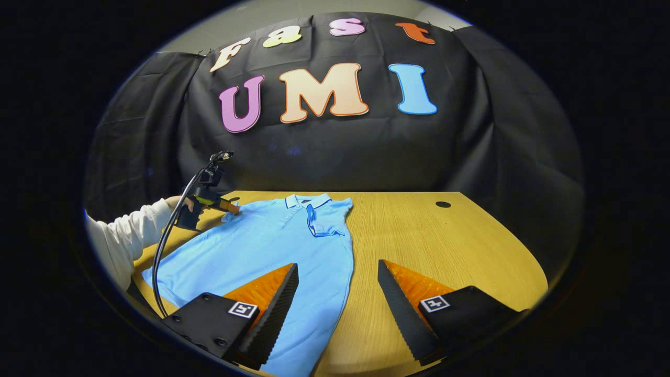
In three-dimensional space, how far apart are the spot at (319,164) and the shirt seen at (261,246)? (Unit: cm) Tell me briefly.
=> Straight line: 45.1 cm.
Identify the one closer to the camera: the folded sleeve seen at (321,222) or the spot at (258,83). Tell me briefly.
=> The closer one is the folded sleeve seen at (321,222).
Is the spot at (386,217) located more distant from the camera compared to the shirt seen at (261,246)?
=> yep
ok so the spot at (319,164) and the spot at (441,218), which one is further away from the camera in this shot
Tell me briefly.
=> The spot at (319,164) is more distant.
